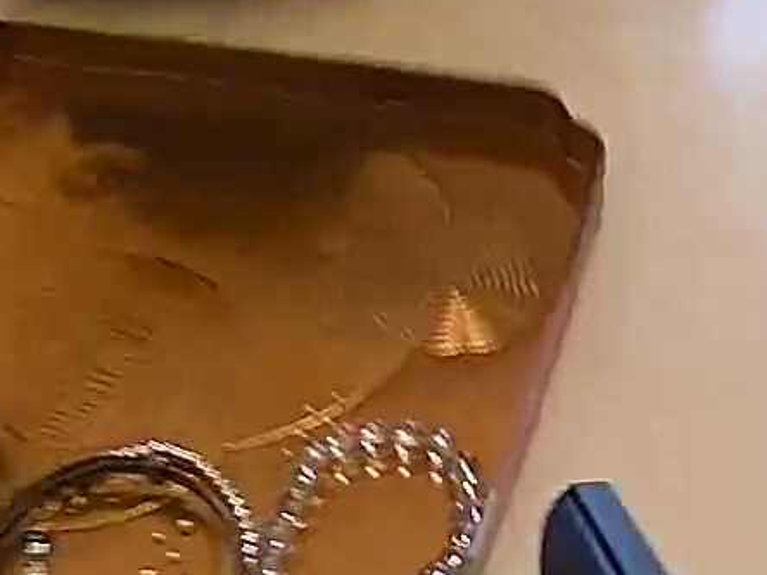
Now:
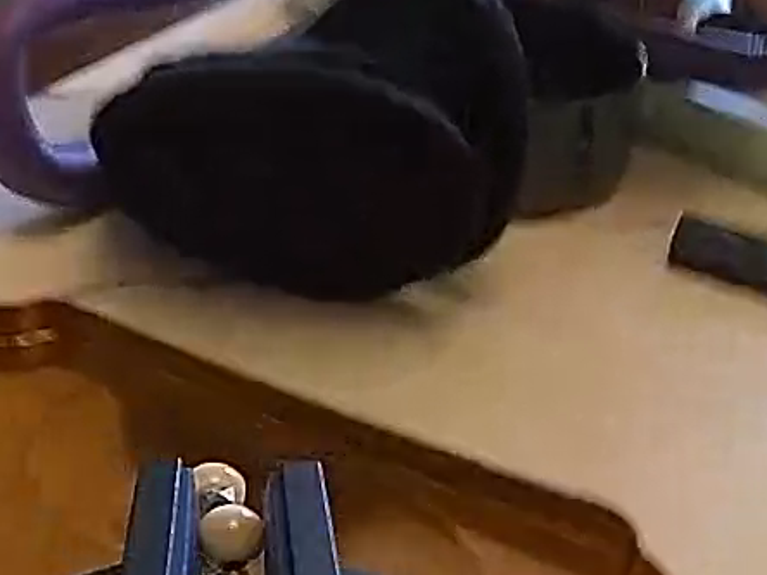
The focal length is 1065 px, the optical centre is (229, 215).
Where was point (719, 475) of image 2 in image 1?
[648, 62]
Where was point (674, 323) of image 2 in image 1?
out of view
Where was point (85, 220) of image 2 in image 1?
out of view
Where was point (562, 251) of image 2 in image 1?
out of view
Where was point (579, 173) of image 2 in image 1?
out of view
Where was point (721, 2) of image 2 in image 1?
out of view
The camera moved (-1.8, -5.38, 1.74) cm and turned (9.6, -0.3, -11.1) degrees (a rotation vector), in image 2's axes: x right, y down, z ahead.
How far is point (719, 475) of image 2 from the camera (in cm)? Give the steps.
Same point in image 1: (648, 62)
Lens distortion: too large to triangulate
Estimated depth ≈ 32.1 cm
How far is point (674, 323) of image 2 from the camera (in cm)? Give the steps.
Same point in image 1: out of view, so can't triangulate
Estimated depth ≈ 39.4 cm
